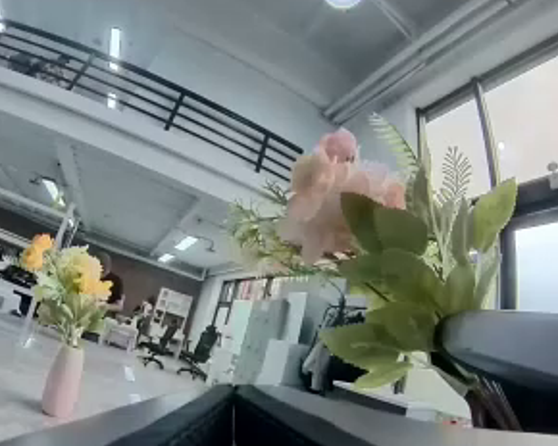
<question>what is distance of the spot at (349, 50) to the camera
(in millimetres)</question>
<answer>Around 4482 mm.</answer>
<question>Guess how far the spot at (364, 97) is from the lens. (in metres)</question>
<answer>Looks like 4.177 m.</answer>
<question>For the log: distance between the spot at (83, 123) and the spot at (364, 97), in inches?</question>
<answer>~147.6 in</answer>
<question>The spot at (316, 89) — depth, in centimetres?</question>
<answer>Approximately 466.0 cm.</answer>
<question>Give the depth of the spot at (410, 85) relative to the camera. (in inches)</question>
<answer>Looks like 151.7 in.</answer>
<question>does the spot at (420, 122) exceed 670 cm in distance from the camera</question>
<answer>no</answer>
